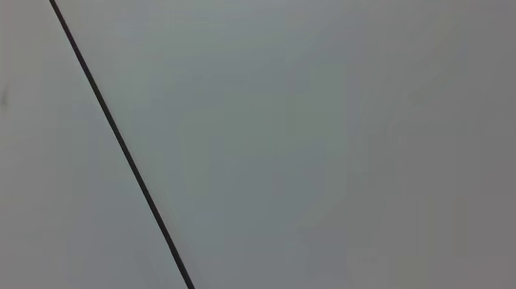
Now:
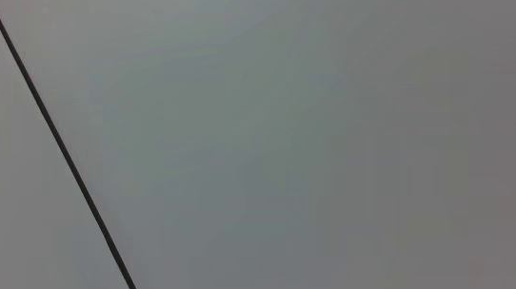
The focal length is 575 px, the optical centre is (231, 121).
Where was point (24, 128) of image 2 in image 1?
[88, 130]
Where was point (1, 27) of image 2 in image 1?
[67, 31]
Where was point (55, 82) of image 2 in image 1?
[118, 85]
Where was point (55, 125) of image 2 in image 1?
[117, 127]
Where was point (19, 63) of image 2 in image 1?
[84, 66]
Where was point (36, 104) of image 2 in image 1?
[99, 106]
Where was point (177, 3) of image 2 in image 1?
[236, 8]
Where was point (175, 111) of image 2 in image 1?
[234, 115]
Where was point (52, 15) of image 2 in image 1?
[116, 20]
